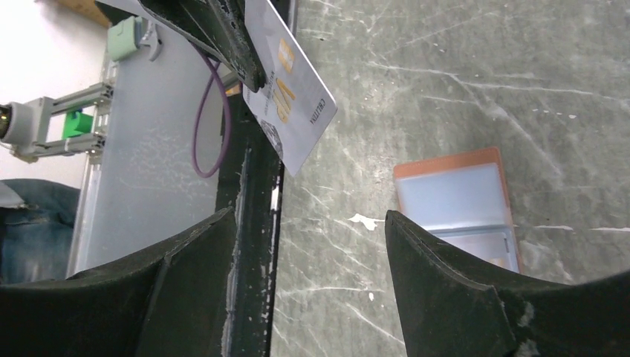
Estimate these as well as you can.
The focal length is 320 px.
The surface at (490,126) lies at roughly thirty-two centimetres from the camera.
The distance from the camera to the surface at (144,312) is seven centimetres.
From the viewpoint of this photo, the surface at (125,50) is seventy-one centimetres away.
